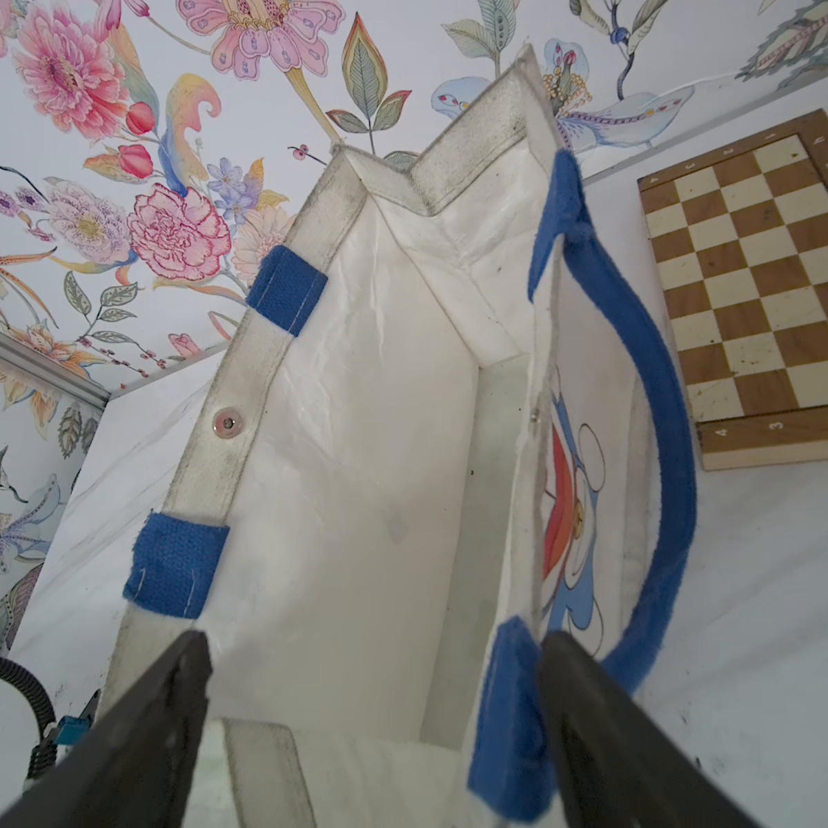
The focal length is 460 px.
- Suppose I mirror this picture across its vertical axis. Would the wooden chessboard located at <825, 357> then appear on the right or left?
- left
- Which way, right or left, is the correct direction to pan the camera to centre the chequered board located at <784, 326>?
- right
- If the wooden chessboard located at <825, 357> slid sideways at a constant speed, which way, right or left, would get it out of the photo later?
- left
